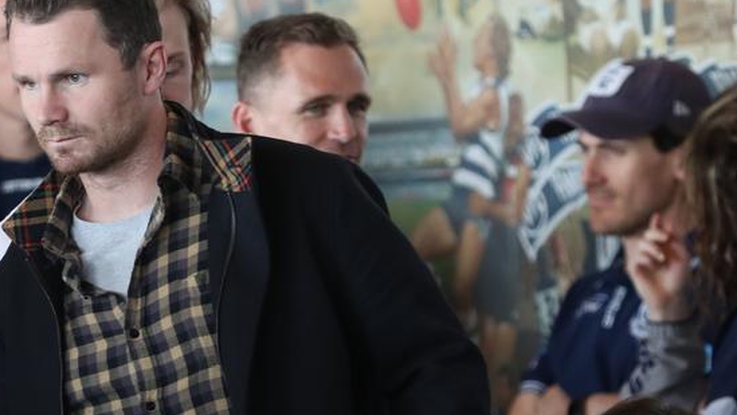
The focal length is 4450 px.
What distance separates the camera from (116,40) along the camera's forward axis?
575 cm

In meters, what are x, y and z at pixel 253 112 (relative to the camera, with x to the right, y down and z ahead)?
(-0.21, -0.18, 8.25)

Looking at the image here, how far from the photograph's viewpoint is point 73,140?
5754mm

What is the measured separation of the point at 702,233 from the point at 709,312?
200 mm

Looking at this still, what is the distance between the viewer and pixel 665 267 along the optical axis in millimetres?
8590

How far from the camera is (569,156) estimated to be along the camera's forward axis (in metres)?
9.82

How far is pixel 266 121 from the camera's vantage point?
26.8 ft

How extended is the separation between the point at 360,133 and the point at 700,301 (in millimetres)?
767

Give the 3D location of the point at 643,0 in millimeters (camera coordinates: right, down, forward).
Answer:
(595, -447, 9671)

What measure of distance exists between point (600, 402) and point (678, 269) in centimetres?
31

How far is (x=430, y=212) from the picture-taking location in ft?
33.2

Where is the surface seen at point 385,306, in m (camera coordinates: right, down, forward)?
(0.02, 0.13, 5.91)

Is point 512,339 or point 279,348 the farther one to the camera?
point 512,339

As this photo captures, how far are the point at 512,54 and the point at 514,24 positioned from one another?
0.07 metres

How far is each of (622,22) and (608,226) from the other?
909 mm

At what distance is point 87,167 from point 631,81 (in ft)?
11.0

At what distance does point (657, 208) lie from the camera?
8.93 metres

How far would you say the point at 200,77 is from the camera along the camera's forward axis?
272 inches

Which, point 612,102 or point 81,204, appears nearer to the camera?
point 81,204

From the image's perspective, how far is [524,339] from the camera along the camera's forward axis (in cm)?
992

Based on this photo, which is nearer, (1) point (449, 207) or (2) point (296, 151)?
(2) point (296, 151)
